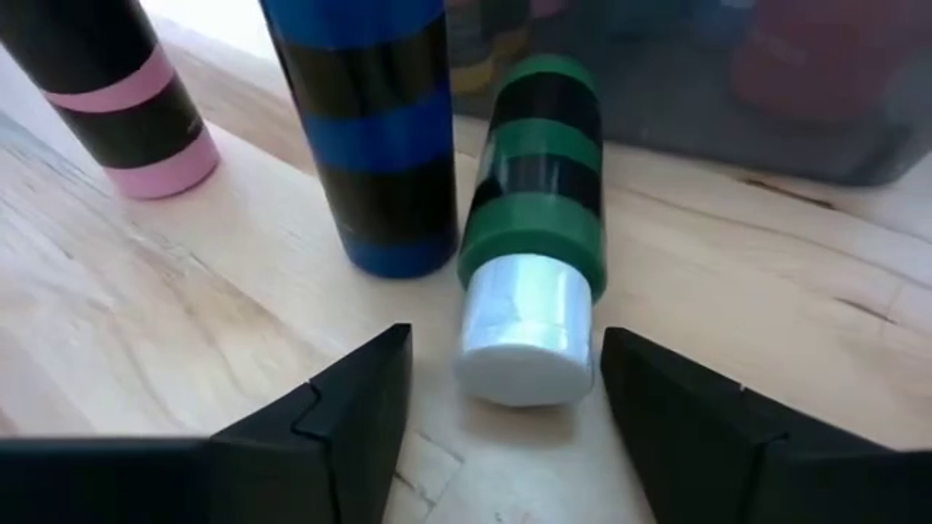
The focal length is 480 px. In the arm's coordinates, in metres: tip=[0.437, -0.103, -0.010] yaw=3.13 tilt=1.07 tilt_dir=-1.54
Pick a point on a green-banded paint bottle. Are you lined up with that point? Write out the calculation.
Green-banded paint bottle: pixel (532, 204)
Spot straight below the gripper: (514, 344)
Offset right in the image ≈ 0.005 m
Offset up in the image ≈ 0.017 m
Image right, in the arm's axes = (cos(yaw), sin(yaw)) = (cos(3.13), sin(3.13)) = (-1.000, 0.012)
Image up, in the arm's axes = (-sin(yaw), cos(yaw)) = (-0.012, -1.000)
Move = offset right * image right + offset up * image up = 0.005 * (-1.000, 0.012) + 0.017 * (-0.012, -1.000) = (-0.005, -0.017) m
Target = tip + move = (0.437, -0.103) + (-0.005, -0.017) = (0.432, -0.120) m
Length of the move = sqrt((-0.005)^2 + (-0.017)^2) = 0.018 m
Lined up (within 0.02 m)? 0.018 < 0.02, so yes
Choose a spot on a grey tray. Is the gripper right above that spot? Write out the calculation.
Grey tray: pixel (699, 101)
Spot straight below the gripper: (514, 344)
Offset right in the image ≈ 0.060 m
Offset up in the image ≈ 0.074 m
Image right, in the arm's axes = (cos(yaw), sin(yaw)) = (cos(3.13), sin(3.13)) = (-1.000, 0.012)
Image up, in the arm's axes = (-sin(yaw), cos(yaw)) = (-0.012, -1.000)
Move = offset right * image right + offset up * image up = 0.060 * (-1.000, 0.012) + 0.074 * (-0.012, -1.000) = (-0.061, -0.073) m
Target = tip + move = (0.437, -0.103) + (-0.061, -0.073) = (0.376, -0.176) m
Length of the move = sqrt((-0.061)^2 + (-0.073)^2) = 0.095 m
Lined up (within 0.02 m)? 0.095 >= 0.02, so no
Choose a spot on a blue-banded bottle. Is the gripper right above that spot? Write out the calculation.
Blue-banded bottle: pixel (370, 146)
Spot straight below the gripper: (514, 344)
Offset right in the image ≈ -0.027 m
Offset up in the image ≈ 0.023 m
Image right, in the arm's axes = (cos(yaw), sin(yaw)) = (cos(3.13), sin(3.13)) = (-1.000, 0.012)
Image up, in the arm's axes = (-sin(yaw), cos(yaw)) = (-0.012, -1.000)
Move = offset right * image right + offset up * image up = -0.027 * (-1.000, 0.012) + 0.023 * (-0.012, -1.000) = (0.027, -0.023) m
Target = tip + move = (0.437, -0.103) + (0.027, -0.023) = (0.464, -0.126) m
Length of the move = sqrt(0.027^2 + (-0.023)^2) = 0.035 m
Lined up (within 0.02 m)? 0.035 >= 0.02, so no
